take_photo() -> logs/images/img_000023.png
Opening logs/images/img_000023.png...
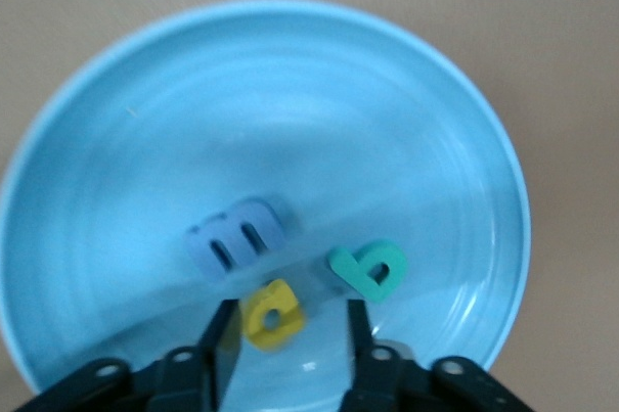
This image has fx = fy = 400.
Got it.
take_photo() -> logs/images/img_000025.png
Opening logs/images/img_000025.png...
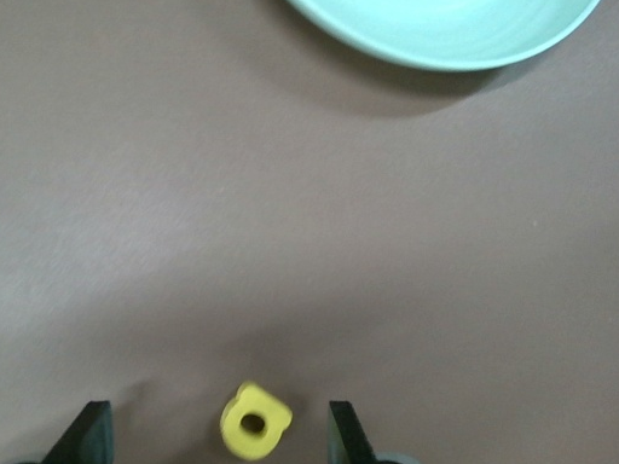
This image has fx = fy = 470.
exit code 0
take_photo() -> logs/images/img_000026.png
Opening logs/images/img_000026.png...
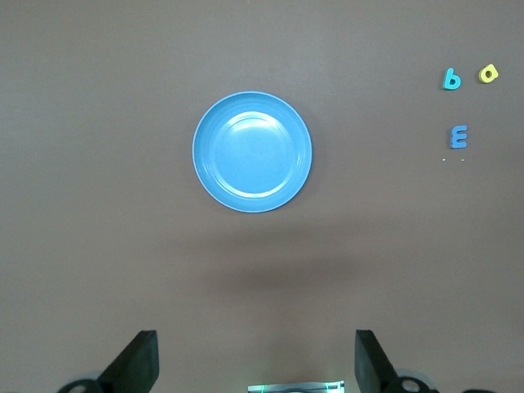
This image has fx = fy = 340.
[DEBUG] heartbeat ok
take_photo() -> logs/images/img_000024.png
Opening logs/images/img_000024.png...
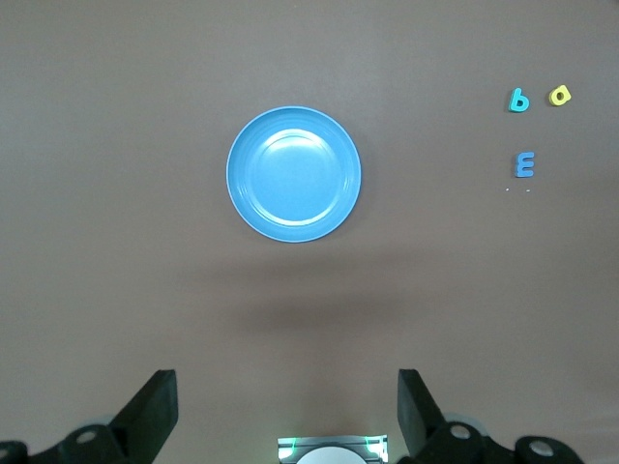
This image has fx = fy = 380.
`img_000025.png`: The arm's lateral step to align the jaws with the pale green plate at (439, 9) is 10.1 cm right.
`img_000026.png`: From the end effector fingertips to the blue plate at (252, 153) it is 43.6 cm.
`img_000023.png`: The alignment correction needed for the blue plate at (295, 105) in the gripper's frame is 0.2 cm right and 8.8 cm up.
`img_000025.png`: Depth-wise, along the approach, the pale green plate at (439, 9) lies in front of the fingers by 7.4 cm.
